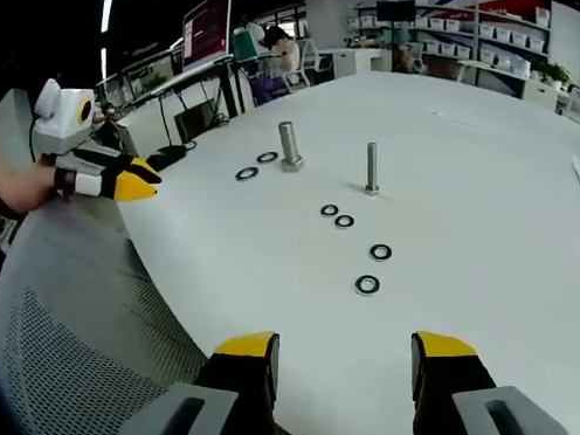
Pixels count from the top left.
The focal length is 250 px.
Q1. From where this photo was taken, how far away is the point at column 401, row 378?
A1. Around 12.2 centimetres.

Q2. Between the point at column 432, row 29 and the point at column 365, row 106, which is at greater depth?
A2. The point at column 432, row 29.

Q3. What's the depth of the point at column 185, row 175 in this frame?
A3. Around 42.6 centimetres.

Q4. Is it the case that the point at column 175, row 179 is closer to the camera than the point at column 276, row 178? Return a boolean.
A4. False

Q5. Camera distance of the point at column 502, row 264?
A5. Around 15.8 centimetres.

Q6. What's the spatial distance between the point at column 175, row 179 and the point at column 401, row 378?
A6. Around 45.1 centimetres.

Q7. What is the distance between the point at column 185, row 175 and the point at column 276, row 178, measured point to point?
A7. Around 19.8 centimetres.

